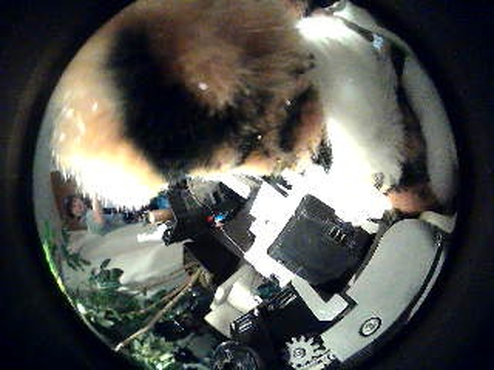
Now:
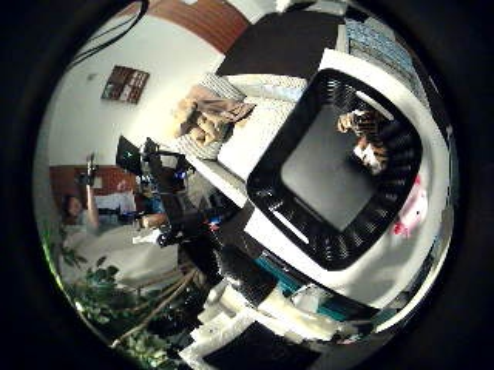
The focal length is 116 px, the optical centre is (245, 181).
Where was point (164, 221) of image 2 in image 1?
[170, 216]
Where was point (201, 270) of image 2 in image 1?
[207, 269]
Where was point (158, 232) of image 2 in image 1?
[164, 227]
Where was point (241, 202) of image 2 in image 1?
[246, 193]
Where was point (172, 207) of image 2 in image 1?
[177, 202]
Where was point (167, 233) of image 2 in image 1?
[173, 228]
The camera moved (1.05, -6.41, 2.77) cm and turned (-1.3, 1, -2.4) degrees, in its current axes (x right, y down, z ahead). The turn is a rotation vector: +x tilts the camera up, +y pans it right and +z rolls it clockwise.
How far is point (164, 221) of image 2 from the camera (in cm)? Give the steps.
In image 1: (170, 216)
Lens distortion: too large to triangulate
Depth by eye ≈ 61.4 cm
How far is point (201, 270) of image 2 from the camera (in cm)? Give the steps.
In image 1: (207, 269)
Lens distortion: too large to triangulate
Depth by eye ≈ 105.9 cm
